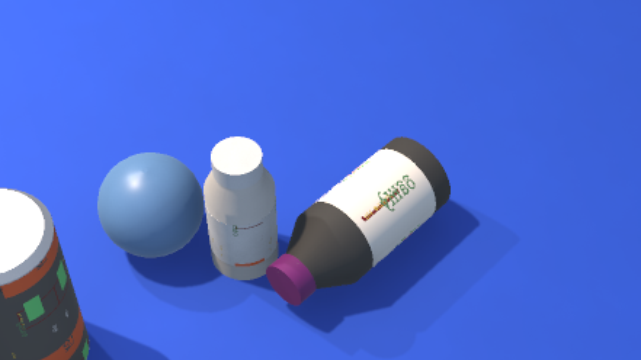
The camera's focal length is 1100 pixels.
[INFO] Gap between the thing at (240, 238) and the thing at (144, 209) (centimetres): 0.5
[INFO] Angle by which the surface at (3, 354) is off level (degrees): 90
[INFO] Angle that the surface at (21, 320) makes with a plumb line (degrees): 0
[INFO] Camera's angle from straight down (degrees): 40
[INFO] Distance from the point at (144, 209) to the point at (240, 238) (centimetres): 6.0
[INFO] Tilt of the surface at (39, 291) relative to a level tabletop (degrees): 90
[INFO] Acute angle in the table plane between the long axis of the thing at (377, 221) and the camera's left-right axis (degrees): 46
